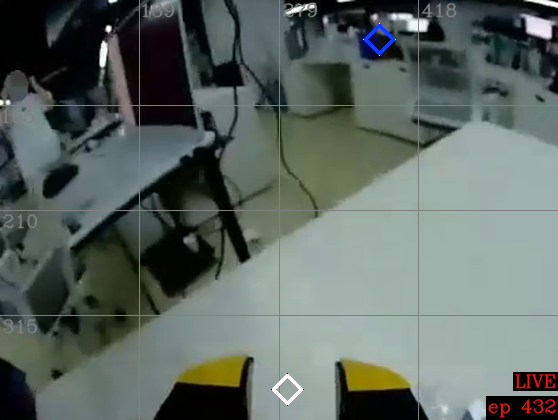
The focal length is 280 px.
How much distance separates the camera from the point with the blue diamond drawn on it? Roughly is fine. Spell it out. two hundred thirteen centimetres
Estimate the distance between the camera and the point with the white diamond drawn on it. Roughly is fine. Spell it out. twenty-one centimetres
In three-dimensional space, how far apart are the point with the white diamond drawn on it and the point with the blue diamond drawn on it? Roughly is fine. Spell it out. two hundred seventy-two centimetres
